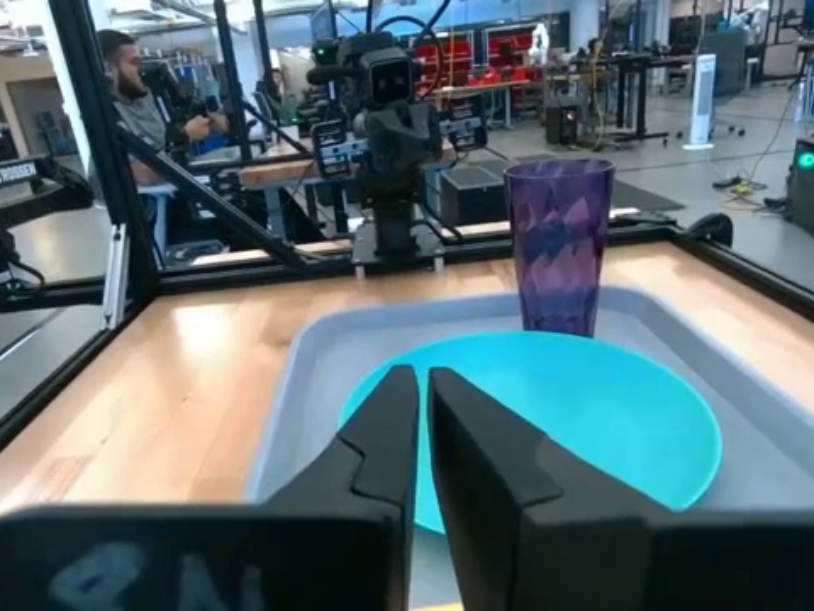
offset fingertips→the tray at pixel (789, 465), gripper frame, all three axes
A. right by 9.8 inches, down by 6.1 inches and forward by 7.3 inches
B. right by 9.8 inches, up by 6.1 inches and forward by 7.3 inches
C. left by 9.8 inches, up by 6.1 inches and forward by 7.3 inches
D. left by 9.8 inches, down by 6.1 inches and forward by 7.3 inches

A. right by 9.8 inches, down by 6.1 inches and forward by 7.3 inches

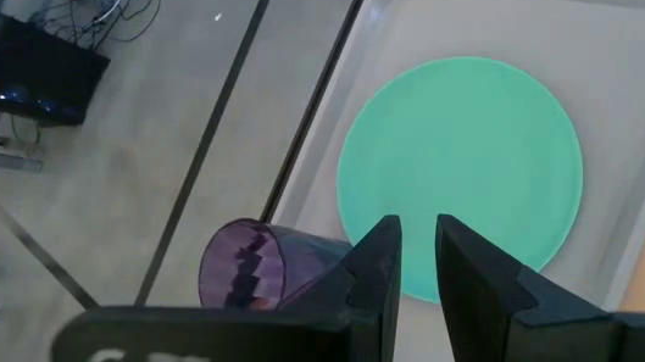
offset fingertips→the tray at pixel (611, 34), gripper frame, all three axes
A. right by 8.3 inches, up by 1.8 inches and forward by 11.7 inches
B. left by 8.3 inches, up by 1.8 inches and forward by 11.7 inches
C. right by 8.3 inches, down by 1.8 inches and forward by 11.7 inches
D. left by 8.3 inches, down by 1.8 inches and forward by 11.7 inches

A. right by 8.3 inches, up by 1.8 inches and forward by 11.7 inches

